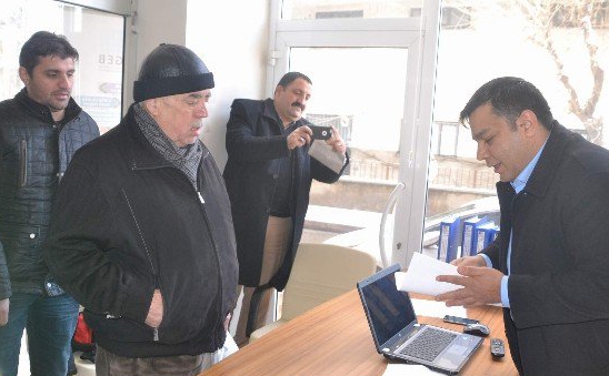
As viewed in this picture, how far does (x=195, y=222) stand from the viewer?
1.82m

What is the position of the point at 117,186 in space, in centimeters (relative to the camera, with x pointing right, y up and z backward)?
(-55, 0, -173)

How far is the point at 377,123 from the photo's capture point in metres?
3.72

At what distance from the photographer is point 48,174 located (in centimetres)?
239

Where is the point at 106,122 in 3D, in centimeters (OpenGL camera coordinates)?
(-108, 36, -325)

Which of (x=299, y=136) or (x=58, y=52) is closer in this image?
(x=58, y=52)

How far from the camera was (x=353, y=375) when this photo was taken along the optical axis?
1.87 meters

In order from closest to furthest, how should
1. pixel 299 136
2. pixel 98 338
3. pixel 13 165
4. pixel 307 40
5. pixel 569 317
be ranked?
pixel 569 317
pixel 98 338
pixel 13 165
pixel 299 136
pixel 307 40

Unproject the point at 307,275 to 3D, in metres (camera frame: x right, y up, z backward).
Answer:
(0.02, -0.48, -3.27)

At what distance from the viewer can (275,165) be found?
333 centimetres

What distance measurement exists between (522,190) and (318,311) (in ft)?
3.74

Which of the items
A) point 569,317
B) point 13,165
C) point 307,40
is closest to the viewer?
point 569,317

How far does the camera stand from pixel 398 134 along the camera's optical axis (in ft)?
12.0

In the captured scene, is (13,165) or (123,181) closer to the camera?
(123,181)

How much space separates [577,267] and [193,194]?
1094mm

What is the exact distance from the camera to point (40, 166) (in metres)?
2.37

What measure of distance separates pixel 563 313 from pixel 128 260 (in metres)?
1.20

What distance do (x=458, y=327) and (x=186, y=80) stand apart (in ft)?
4.66

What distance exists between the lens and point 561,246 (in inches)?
61.5

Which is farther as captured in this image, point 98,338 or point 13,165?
point 13,165

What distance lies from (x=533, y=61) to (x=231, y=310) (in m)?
2.28

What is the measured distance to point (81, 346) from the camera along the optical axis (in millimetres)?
3081

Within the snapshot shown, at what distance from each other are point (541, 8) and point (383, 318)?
2.11 m
